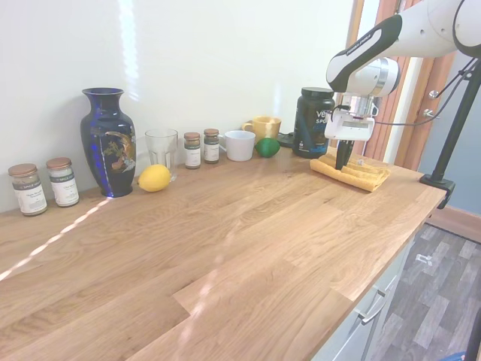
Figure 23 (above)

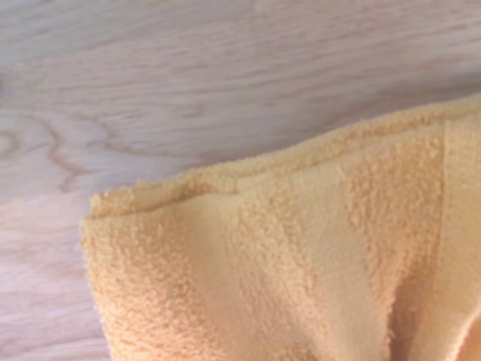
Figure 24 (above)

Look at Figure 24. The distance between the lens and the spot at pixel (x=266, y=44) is 6.4 inches.
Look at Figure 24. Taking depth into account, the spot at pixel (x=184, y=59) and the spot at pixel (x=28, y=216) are 3.4 inches apart.
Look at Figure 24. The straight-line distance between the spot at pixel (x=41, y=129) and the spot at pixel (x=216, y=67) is 2.8 inches.
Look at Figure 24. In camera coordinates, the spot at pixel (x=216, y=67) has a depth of 6.5 inches.
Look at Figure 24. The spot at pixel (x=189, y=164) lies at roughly 6.6 inches from the camera.
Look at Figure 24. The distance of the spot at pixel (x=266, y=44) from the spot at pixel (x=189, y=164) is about 2.0 inches.
